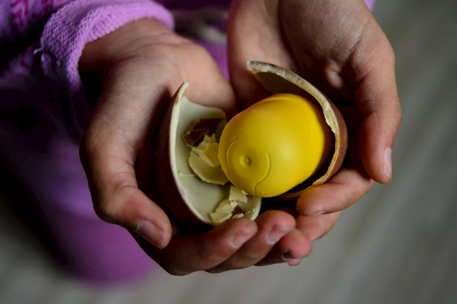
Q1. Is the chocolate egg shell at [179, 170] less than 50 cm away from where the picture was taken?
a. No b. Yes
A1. b

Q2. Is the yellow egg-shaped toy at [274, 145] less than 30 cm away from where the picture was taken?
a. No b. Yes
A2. b

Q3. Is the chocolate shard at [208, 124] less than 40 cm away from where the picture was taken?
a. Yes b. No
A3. a

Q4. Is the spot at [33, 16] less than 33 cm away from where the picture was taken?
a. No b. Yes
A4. b

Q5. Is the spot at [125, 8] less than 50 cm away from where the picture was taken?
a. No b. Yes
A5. b

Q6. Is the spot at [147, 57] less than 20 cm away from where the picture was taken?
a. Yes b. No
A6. b

